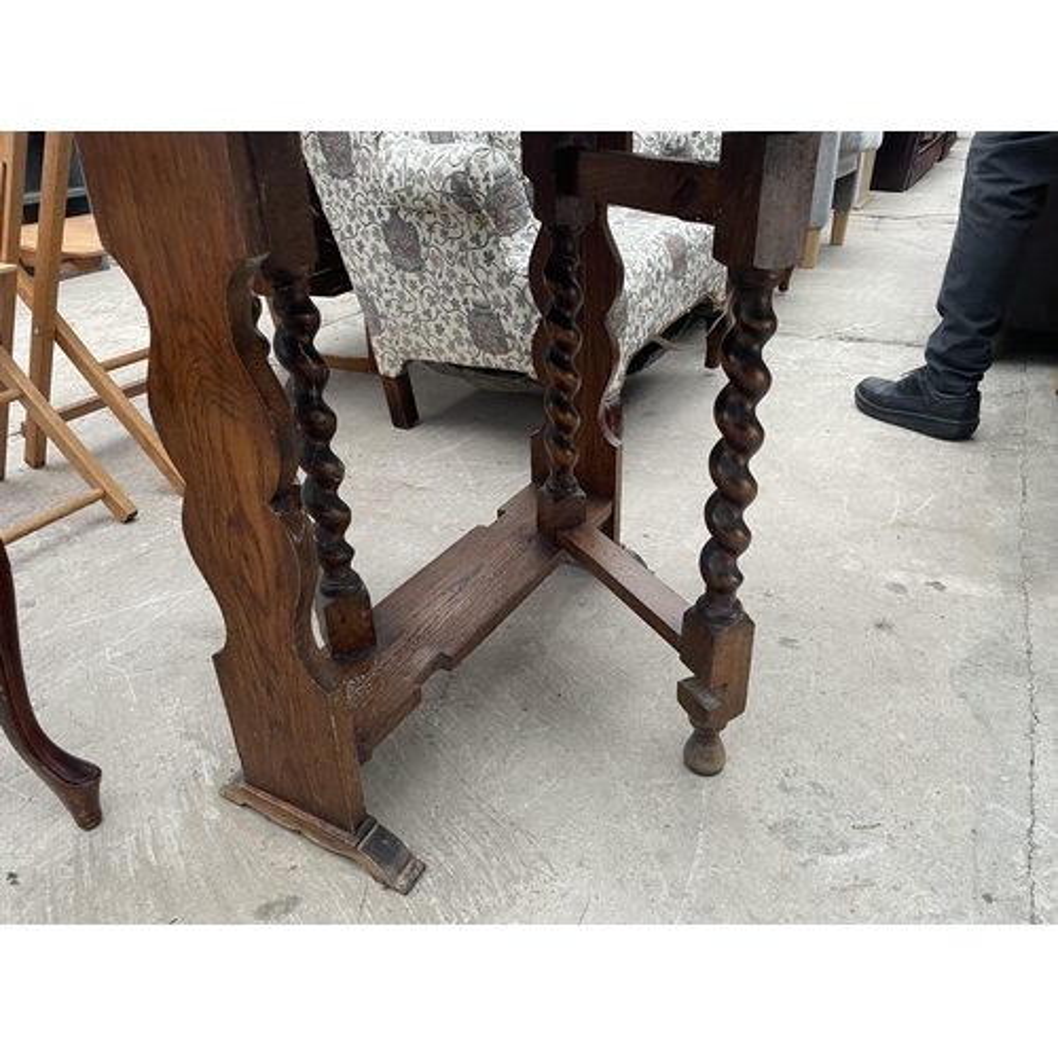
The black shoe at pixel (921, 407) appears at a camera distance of 2.54m.
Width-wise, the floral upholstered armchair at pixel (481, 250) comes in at 0.76m.
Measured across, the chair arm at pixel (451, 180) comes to 0.12m.
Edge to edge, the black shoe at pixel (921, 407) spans 0.13m.
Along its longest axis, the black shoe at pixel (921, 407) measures 0.26m.
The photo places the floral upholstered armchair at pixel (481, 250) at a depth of 2.26m.
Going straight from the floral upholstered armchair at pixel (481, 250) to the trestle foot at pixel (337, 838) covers 1.16m.
